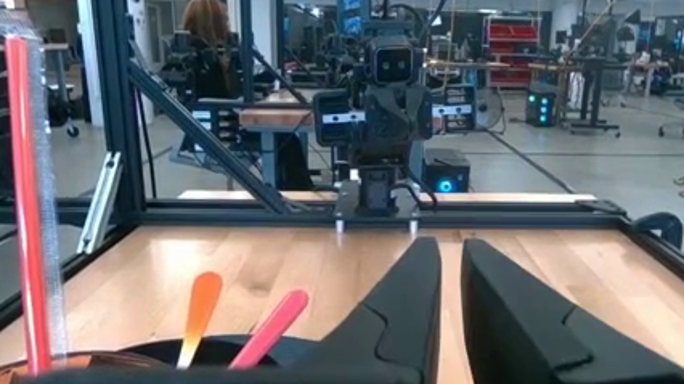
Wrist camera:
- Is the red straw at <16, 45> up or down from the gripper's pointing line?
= up
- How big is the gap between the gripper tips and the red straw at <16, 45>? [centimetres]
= 14.1
